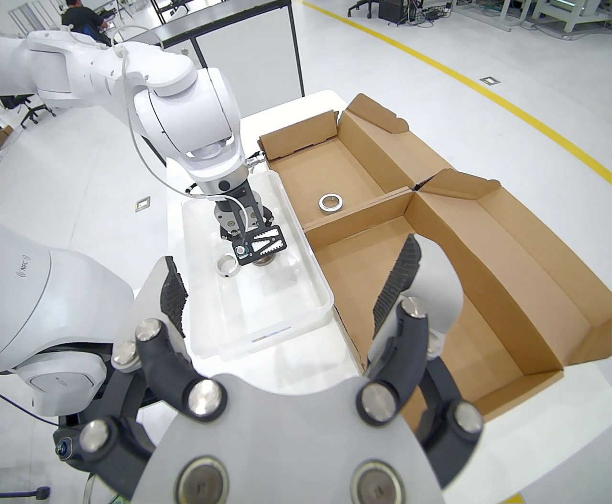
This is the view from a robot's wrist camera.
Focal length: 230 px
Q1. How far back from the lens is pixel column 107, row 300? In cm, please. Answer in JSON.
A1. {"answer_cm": 43.4}

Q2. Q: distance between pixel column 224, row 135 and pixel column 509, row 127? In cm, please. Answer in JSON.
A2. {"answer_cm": 205.8}

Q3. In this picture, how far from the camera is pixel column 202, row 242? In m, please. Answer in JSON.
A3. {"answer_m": 0.483}

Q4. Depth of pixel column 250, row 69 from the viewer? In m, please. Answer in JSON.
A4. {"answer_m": 0.902}

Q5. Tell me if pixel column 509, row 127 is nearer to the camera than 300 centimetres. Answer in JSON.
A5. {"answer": true}

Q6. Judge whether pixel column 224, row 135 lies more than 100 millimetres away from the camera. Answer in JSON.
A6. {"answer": true}

